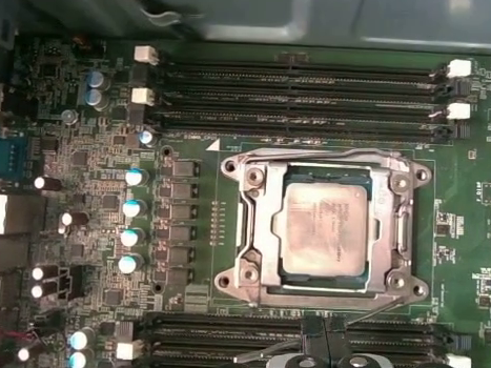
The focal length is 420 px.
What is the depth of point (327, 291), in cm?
19.5
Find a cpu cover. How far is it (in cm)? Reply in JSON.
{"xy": [327, 161], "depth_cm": 20.5}
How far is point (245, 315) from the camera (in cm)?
19.9
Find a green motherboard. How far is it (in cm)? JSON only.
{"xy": [489, 276], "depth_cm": 20.2}
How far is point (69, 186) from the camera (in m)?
0.204
